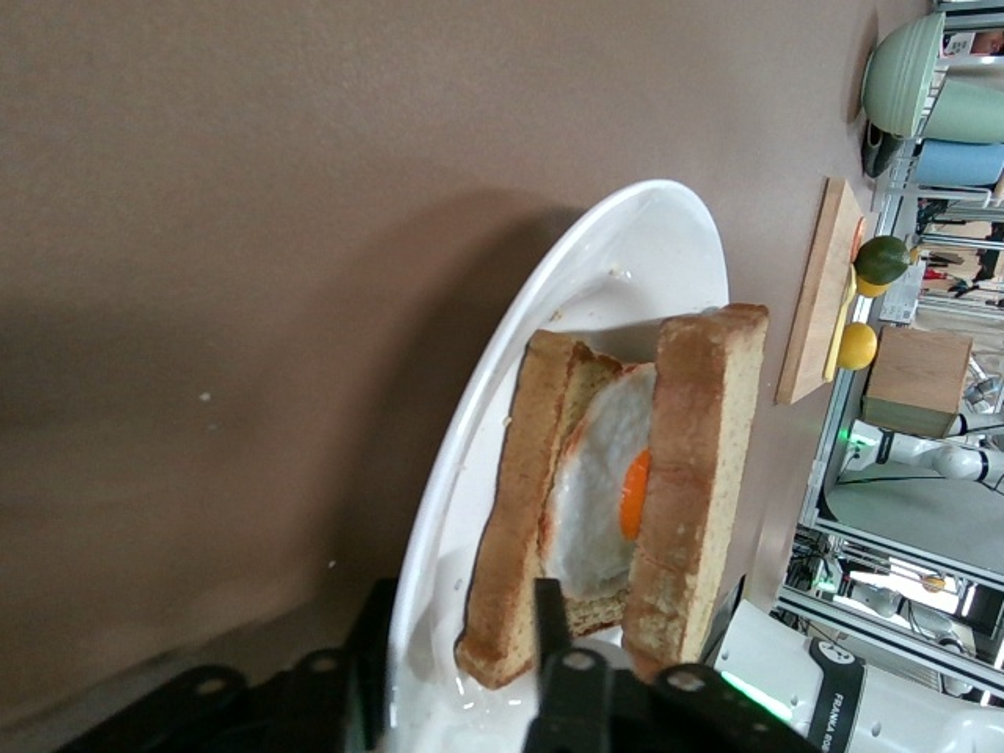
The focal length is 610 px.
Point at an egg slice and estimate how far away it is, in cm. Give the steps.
Pixel: (587, 552)
Opposite edges: (581, 598), (612, 381)
Span in pixels = sqrt((612 - 581)**2 + (598 - 381)**2) = 219 px
Real span ~ 7.3 cm
Distance from the camera = focal length * real span / span in pixels = 610 * 7.3 / 219 = 20.3 cm
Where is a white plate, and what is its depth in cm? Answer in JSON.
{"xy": [639, 262], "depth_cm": 20.2}
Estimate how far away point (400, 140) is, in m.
0.13
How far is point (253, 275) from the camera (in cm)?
10.9
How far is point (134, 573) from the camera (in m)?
0.10
